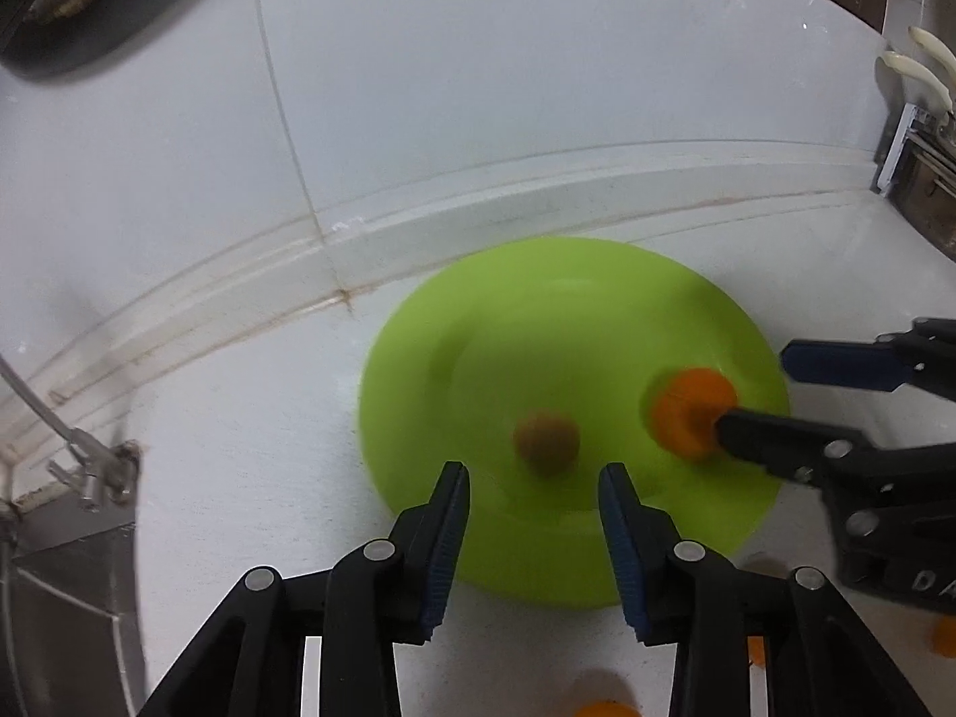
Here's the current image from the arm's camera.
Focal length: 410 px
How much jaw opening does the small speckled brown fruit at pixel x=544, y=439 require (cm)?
2.8 cm
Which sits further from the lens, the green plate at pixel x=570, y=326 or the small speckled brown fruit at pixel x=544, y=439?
the green plate
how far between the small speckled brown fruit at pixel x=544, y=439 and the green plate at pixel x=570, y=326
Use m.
0.082 m
